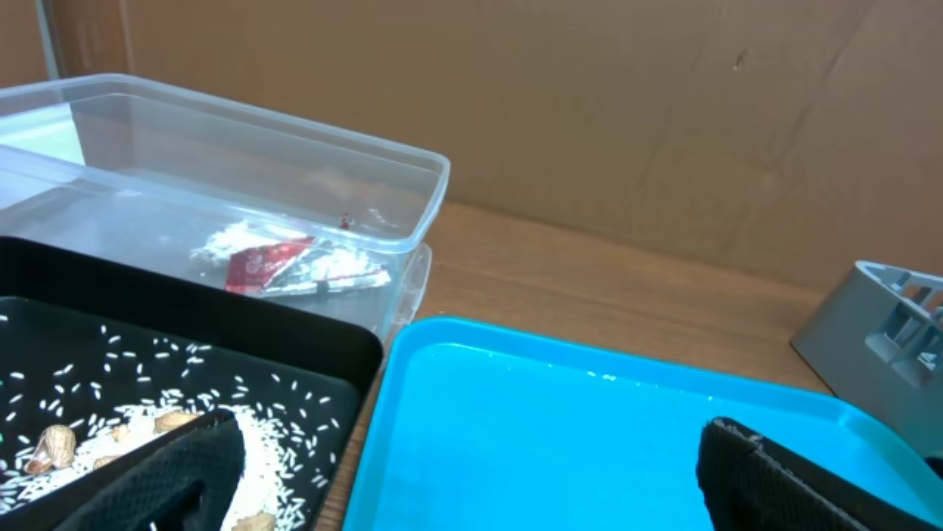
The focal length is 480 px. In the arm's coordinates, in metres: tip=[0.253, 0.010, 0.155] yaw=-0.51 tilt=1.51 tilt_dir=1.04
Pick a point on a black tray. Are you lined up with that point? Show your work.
Black tray: at (69, 292)
Where the gripper would land if lowered straight down: below the picture
Gap right in the picture ≈ -0.233 m
Gap up in the picture ≈ 0.193 m
Picture right, in the arm's axes = (cos(yaw), sin(yaw)) = (cos(-0.51), sin(-0.51)) = (0.873, -0.488)
Picture up, in the arm's axes = (-sin(yaw), cos(yaw)) = (0.488, 0.873)
Move = gap right × picture right + gap up × picture up = -0.233 × (0.873, -0.488) + 0.193 × (0.488, 0.873) = (-0.109, 0.282) m
New position = tip + move = (0.253, 0.010) + (-0.109, 0.282) = (0.144, 0.292) m
Length of the move = √((-0.109)² + 0.282²) = 0.302 m
Lined up (within 0.02 m)? 0.302 ≥ 0.02, so no
